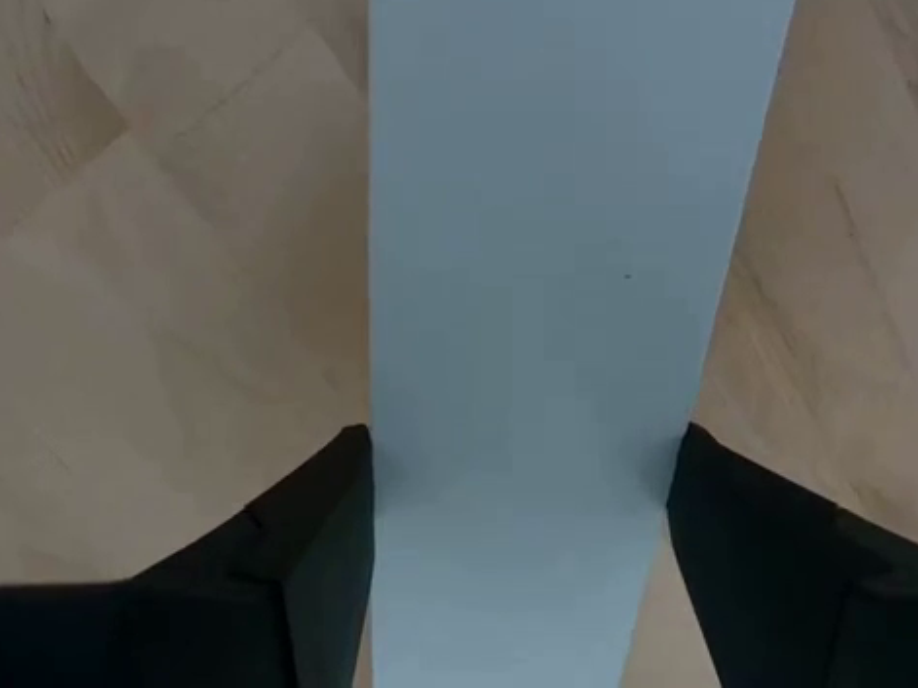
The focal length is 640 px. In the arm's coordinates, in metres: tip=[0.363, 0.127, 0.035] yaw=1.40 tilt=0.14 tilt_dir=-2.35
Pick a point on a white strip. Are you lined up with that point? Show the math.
White strip: at (570, 96)
Going straight down, the gripper lands at: (515, 448)
Offset right in the picture ≈ 0.005 m
Offset up in the picture ≈ 0.056 m
Picture right, in the arm's axes = (cos(yaw), sin(yaw)) = (cos(1.40), sin(1.40)) = (0.170, 0.985)
Picture up, in the arm's axes = (-sin(yaw), cos(yaw)) = (-0.985, 0.170)
Move = offset right × picture right + offset up × picture up = 0.005 × (0.170, 0.985) + 0.056 × (-0.985, 0.170) = (-0.054, 0.014) m
Target = tip + move = (0.363, 0.127) + (-0.054, 0.014) = (0.309, 0.141) m
Length of the move = √((-0.054)² + 0.014²) = 0.056 m
Lined up (within 0.02 m)? 0.056 ≥ 0.02, so no
